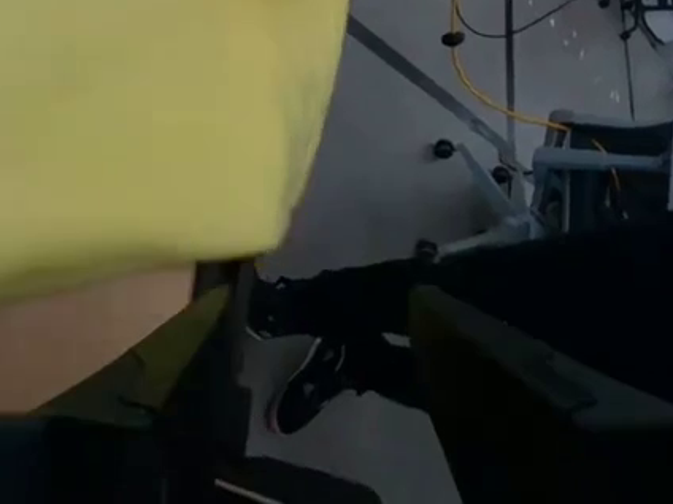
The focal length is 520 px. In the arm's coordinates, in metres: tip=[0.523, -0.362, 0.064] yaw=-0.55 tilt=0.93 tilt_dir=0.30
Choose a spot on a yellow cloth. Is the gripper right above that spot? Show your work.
Yellow cloth: at (51, 91)
Spot straight below the gripper: (206, 329)
Error right in the picture ≈ -0.049 m
Error up in the picture ≈ 0.055 m
Picture right, in the arm's axes = (cos(yaw), sin(yaw)) = (cos(-0.55), sin(-0.55)) = (0.853, -0.523)
Picture up, in the arm's axes = (-sin(yaw), cos(yaw)) = (0.523, 0.853)
Move = error right × picture right + error up × picture up = -0.049 × (0.853, -0.523) + 0.055 × (0.523, 0.853) = (-0.013, 0.073) m
Goal = tip + move = (0.523, -0.362) + (-0.013, 0.073) = (0.510, -0.289) m
Distance to move = √((-0.013)² + 0.073²) = 0.074 m
Lined up (within 0.02 m)? 0.074 ≥ 0.02, so no
